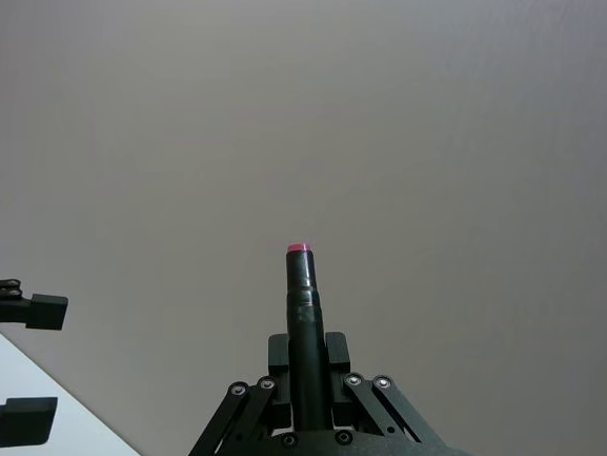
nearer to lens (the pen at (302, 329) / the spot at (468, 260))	pen at (302, 329)
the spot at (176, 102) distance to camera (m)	0.45
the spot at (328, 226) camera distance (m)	0.36
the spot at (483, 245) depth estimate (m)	0.31
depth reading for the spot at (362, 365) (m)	0.34
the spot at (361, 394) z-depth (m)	0.12
